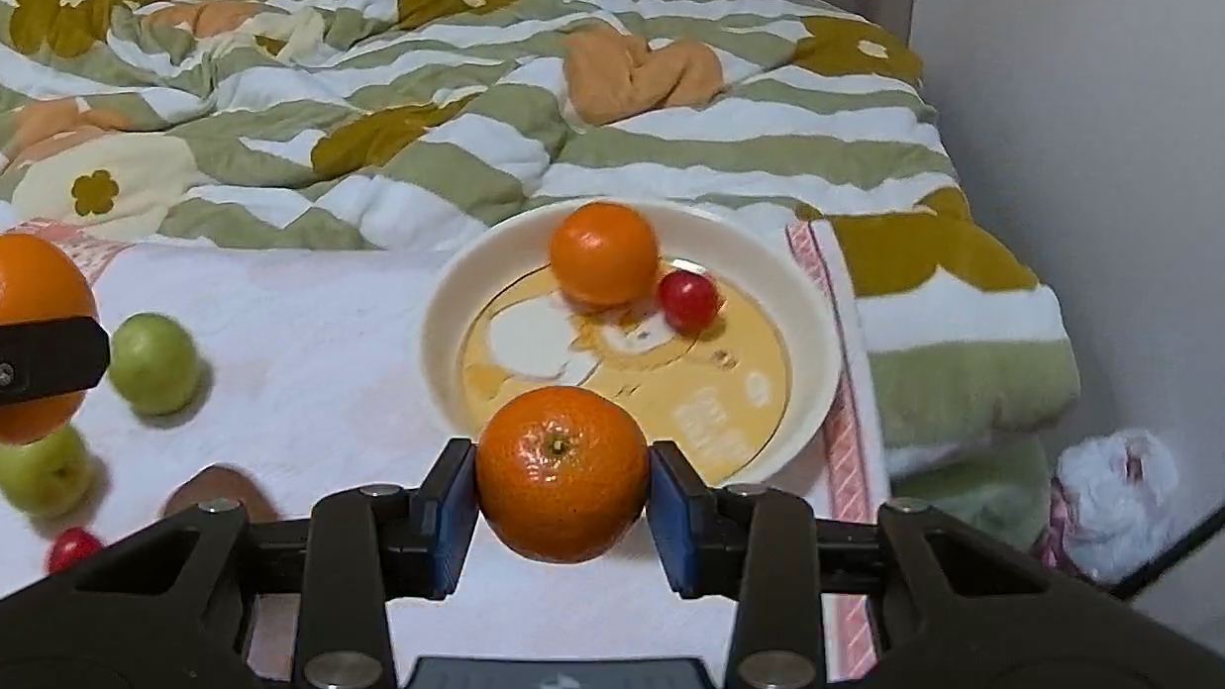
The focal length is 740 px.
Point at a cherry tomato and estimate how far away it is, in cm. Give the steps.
Position in the image: (686, 296)
Edge pixels: (664, 276), (710, 323)
Apparent size = sqrt((710 - 664)**2 + (323 - 276)**2) = 66 px
Physical size ~ 3.2 cm
Distance from the camera = focal length * physical size / apparent size = 740 * 3.2 / 66 = 35.9 cm
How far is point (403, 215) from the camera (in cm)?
70.4
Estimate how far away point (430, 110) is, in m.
0.917
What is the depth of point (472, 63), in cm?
98.8
